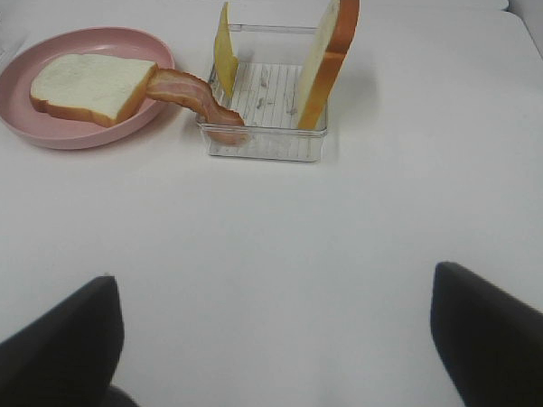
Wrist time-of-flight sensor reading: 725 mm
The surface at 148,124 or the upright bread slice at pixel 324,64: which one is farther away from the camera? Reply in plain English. It would be the surface at 148,124.
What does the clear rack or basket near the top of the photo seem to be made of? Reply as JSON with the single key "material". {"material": "clear plastic"}
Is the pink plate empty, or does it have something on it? The pink plate has a slice of bread on it.
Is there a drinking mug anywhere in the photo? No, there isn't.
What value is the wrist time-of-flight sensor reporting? 725 mm
